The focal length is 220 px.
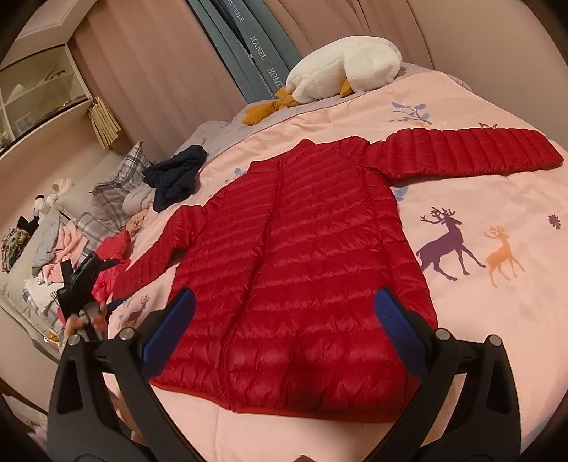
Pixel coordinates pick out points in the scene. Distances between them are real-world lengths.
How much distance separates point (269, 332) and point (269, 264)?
0.355 feet

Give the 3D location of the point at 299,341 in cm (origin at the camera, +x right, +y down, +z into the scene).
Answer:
(1.3, 10.9, 18.7)

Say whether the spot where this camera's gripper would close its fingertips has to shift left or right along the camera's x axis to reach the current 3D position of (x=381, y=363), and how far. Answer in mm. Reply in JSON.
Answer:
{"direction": "right", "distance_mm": 78}

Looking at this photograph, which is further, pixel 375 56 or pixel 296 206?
pixel 375 56

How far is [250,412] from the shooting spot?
0.156 metres

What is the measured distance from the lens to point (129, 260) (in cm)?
67.0

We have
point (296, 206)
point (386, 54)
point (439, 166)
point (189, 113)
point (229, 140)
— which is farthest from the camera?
point (189, 113)

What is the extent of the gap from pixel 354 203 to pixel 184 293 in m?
0.264

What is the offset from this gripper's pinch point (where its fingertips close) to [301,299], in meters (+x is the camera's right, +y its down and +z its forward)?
(0.017, 0.042, 0.098)

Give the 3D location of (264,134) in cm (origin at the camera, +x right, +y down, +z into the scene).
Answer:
(-7.0, -32.2, 71.5)

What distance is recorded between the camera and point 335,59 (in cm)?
61.1

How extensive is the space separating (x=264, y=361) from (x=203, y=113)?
5.287 ft

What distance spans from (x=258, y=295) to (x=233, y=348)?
75 mm

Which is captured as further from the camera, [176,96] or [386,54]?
[176,96]

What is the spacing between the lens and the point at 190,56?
1.037m

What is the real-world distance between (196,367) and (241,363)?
7.9cm

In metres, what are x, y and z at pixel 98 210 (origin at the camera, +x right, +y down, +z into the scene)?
(-1.007, -0.088, 0.866)

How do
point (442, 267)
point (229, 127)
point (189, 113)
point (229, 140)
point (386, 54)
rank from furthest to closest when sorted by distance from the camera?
point (189, 113)
point (229, 127)
point (229, 140)
point (386, 54)
point (442, 267)

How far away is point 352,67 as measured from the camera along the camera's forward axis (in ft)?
1.911

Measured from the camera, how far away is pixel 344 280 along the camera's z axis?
0.226 m

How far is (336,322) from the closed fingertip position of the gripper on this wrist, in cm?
9.4

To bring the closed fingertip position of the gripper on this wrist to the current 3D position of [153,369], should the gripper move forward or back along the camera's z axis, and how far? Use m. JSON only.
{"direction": "back", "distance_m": 0.070}

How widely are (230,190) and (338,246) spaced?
0.385 meters

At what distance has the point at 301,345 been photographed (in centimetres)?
18.2

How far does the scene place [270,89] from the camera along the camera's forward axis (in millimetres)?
1267

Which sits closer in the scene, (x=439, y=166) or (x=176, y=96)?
(x=439, y=166)

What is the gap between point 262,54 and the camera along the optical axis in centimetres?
107.4
